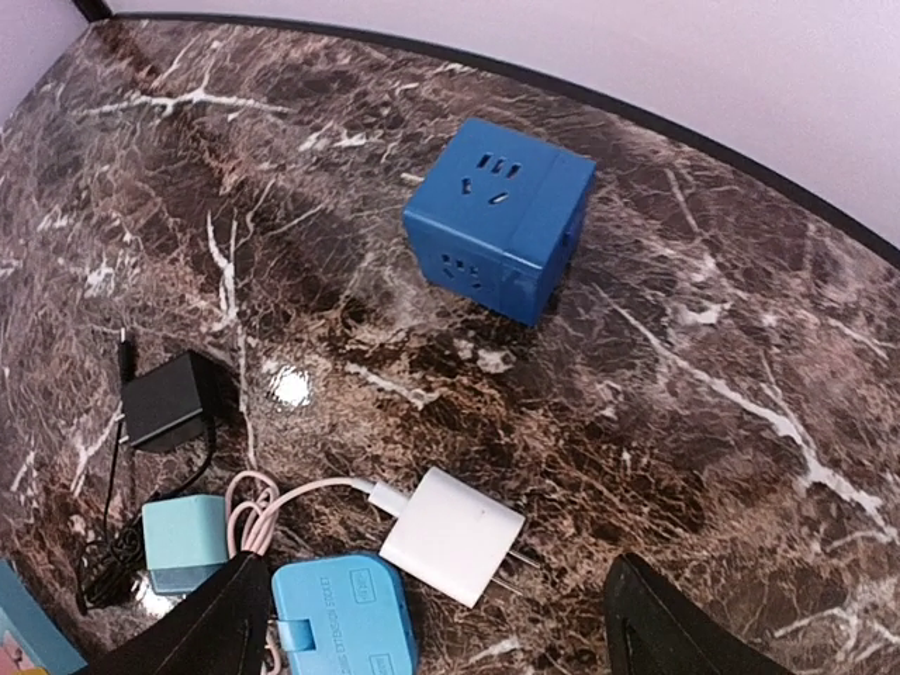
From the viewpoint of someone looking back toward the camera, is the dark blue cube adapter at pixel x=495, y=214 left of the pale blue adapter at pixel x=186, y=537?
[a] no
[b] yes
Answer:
b
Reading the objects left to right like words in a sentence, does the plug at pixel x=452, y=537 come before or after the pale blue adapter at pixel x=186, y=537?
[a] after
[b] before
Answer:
a
